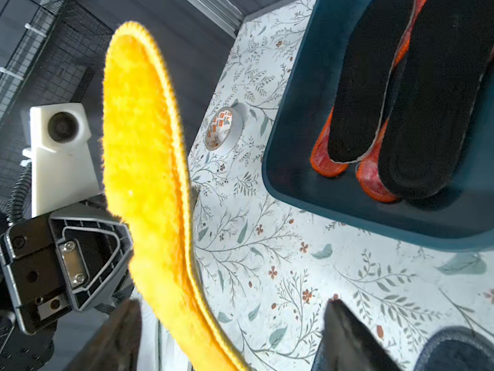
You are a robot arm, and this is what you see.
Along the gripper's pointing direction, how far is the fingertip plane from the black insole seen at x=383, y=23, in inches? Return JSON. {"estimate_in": 12.8}
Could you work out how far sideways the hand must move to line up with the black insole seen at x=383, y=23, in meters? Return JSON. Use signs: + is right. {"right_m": 0.178}
